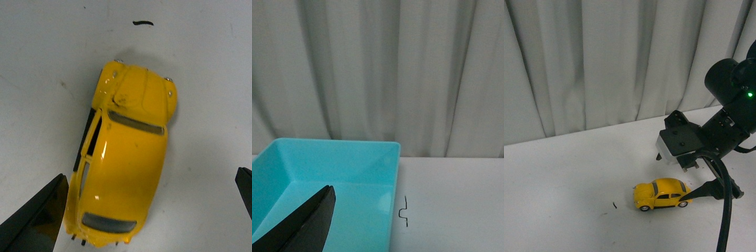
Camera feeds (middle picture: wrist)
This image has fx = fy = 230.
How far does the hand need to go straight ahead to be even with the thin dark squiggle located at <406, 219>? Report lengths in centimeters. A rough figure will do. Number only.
20
